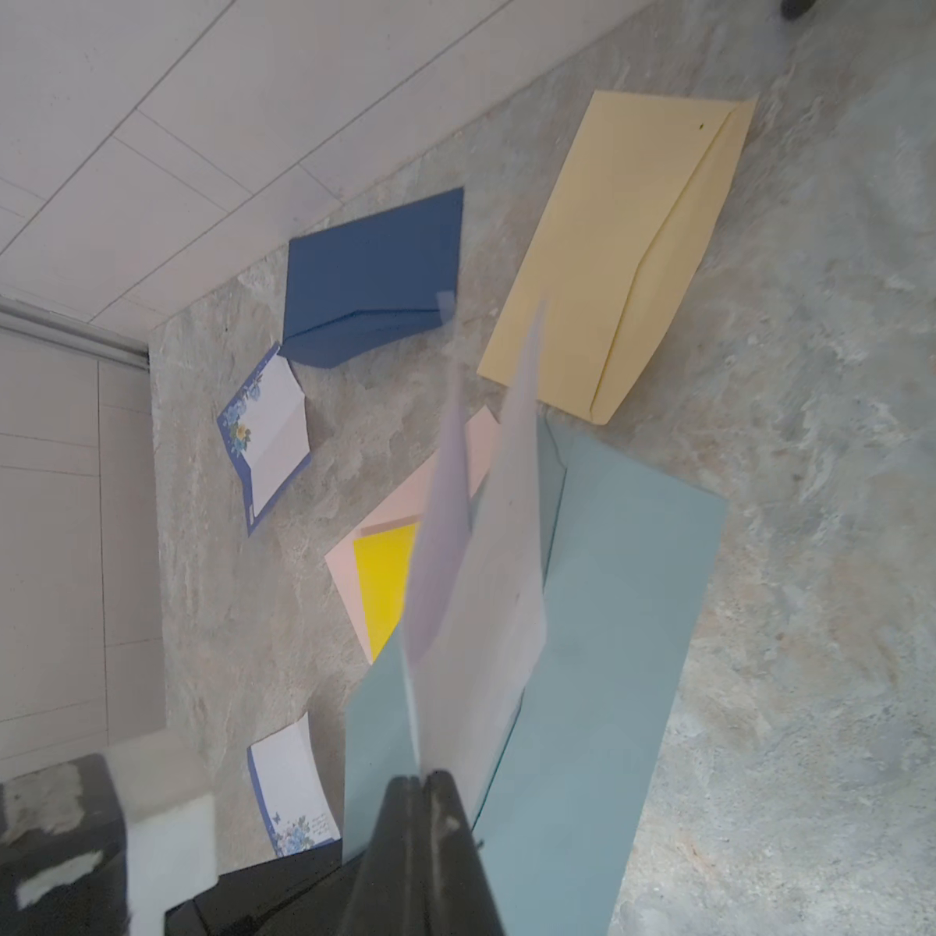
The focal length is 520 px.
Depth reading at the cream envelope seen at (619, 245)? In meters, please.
0.399 meters
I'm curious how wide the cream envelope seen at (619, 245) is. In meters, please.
0.130 meters
